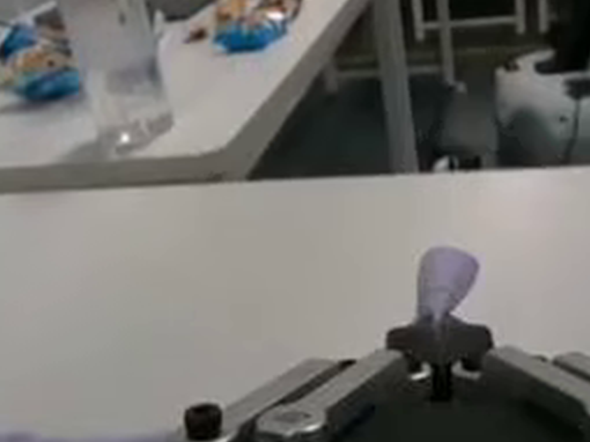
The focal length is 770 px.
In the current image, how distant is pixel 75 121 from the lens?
2.700 feet

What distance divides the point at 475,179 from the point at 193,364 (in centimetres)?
24.2

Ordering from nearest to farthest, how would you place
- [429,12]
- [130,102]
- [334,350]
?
[334,350]
[130,102]
[429,12]

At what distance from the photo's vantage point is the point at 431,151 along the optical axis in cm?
253.5

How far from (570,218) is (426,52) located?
3198 mm

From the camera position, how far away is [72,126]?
809mm

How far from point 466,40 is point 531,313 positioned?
3.401 metres

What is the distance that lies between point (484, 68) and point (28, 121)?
8.748ft

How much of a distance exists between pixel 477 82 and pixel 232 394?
2.864 metres

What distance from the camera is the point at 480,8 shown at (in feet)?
12.537

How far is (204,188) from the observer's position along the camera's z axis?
61.9cm

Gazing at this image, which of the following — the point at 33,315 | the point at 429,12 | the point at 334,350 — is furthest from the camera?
the point at 429,12

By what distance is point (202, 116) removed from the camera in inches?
30.46

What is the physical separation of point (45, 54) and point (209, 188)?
497 millimetres

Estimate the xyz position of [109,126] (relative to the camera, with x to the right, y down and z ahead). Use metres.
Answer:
(-0.159, -0.084, 0.729)

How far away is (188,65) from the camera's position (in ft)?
3.137

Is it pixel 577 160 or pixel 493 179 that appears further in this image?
pixel 577 160

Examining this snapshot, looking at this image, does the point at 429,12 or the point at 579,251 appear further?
the point at 429,12

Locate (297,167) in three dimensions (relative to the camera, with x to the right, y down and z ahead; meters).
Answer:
(0.018, -0.180, 2.658)

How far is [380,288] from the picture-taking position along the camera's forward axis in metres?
0.445

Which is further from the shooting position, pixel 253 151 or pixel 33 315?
pixel 253 151

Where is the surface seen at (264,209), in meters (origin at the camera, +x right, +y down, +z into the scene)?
(-0.019, -0.008, 0.563)

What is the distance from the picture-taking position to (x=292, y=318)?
43.8 cm
